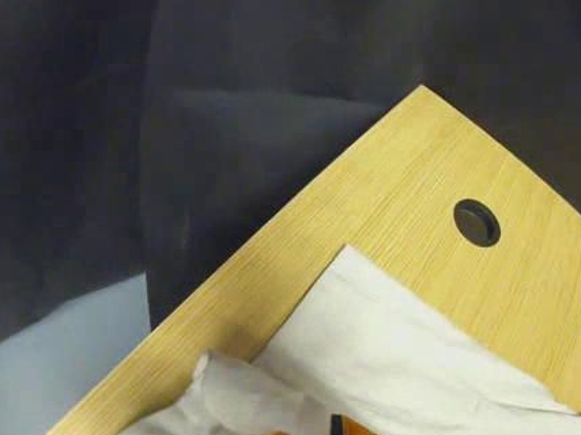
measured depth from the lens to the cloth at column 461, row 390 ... 11.5 in
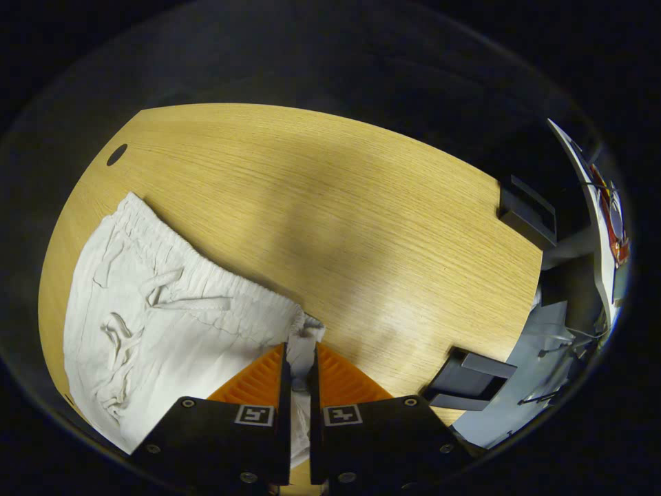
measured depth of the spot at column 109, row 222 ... 6.0 in
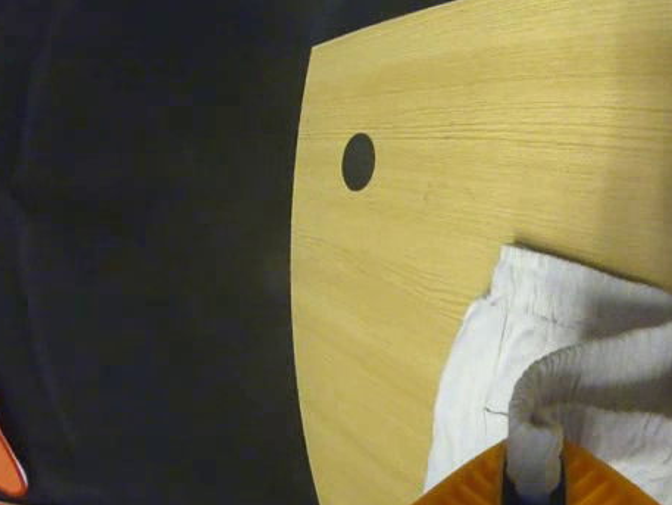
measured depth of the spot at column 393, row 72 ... 14.7 in
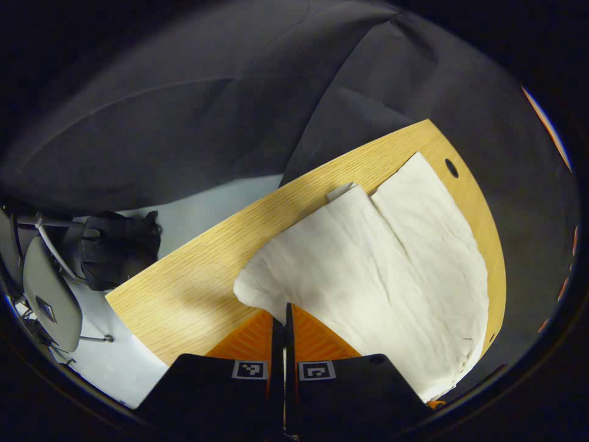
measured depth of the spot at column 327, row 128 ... 20.5 in
